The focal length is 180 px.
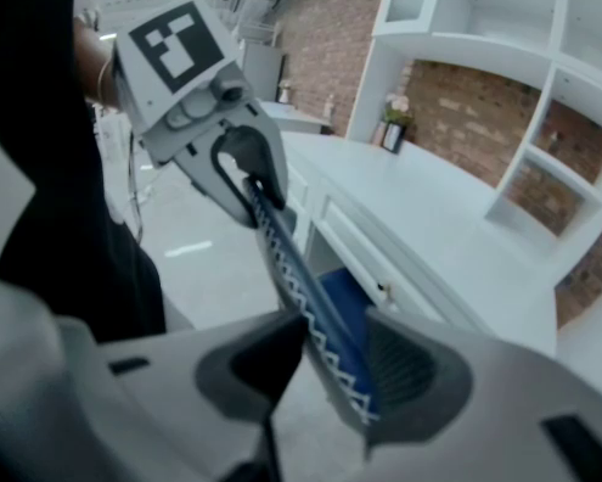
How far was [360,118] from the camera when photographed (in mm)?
751

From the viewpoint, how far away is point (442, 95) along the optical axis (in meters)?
0.528

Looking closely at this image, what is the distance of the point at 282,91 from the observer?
71.00 inches

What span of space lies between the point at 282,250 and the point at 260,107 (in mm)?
138

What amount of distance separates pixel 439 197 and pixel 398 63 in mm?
778

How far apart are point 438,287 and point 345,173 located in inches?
14.24

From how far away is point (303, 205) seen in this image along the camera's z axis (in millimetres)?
597

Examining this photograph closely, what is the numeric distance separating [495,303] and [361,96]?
0.927 meters

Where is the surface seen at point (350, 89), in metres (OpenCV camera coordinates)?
(0.328, -1.118, 1.038)

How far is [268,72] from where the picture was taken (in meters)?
1.898

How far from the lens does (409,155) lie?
2.400 feet

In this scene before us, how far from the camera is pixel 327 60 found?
1.149 meters

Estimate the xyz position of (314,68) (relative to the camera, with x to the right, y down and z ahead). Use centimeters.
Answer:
(5.8, -168.5, 134.2)

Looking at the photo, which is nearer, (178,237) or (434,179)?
(434,179)

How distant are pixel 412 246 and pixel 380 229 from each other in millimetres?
71

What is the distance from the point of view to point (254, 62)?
1.747 meters

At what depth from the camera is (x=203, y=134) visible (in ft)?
0.431

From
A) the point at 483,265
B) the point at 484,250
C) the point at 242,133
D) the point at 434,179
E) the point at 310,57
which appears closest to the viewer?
the point at 242,133

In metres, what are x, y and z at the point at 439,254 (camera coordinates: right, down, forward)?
(0.227, 0.029, 0.248)

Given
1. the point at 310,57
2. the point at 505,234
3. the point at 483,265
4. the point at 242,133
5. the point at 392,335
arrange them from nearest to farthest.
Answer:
the point at 392,335 < the point at 242,133 < the point at 483,265 < the point at 505,234 < the point at 310,57

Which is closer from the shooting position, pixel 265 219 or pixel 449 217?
pixel 265 219

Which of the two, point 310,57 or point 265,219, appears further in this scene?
point 310,57

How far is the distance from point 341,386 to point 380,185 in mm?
448
